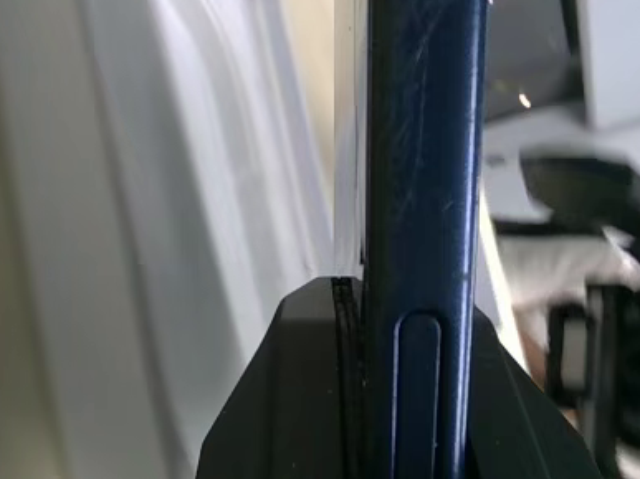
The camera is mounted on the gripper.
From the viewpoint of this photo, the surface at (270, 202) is 22.3 cm away.
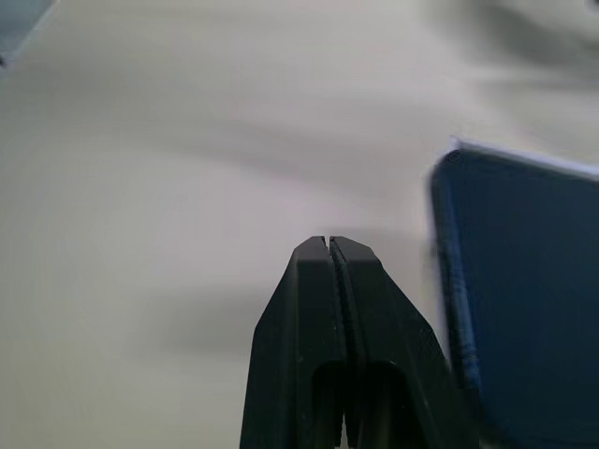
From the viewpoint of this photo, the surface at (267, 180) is 13.9 cm away.
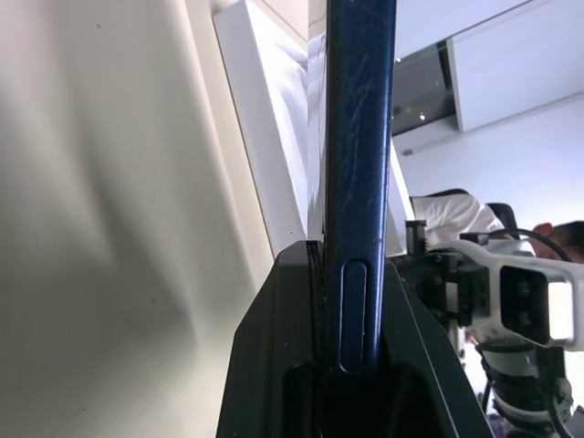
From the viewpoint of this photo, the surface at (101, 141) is 11.7 cm away.
